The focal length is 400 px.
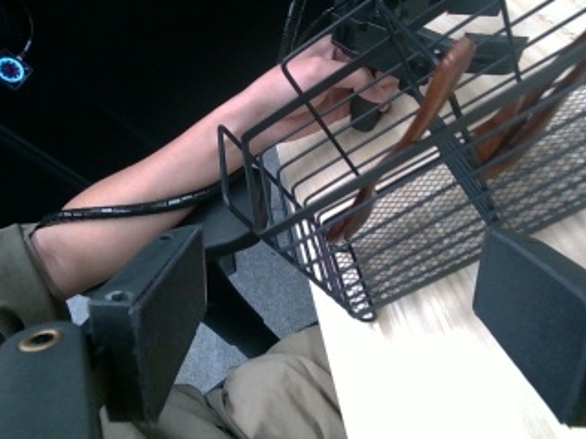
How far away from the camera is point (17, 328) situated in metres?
0.343

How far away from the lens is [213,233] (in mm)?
346

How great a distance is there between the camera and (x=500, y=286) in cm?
8.8

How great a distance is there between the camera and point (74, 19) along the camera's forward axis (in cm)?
93.5

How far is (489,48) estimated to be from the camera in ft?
0.815

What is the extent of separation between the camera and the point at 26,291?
1.133 ft

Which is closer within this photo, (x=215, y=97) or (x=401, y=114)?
(x=401, y=114)

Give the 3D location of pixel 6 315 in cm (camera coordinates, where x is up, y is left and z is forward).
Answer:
(-8.0, 23.9, 33.5)

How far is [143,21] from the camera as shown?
3.109 feet

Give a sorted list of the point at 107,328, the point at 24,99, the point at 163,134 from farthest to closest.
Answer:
the point at 163,134
the point at 24,99
the point at 107,328

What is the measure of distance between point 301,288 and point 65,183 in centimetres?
68.2

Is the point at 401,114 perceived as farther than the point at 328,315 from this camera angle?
Yes

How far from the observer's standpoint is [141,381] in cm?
6.8

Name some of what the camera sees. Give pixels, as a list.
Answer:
- basket (464, 196)

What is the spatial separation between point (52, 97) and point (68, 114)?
0.052m

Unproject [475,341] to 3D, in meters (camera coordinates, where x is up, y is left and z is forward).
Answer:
(-0.070, -0.105, 0.225)

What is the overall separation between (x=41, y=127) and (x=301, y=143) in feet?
2.848

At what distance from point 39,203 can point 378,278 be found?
102.8 cm
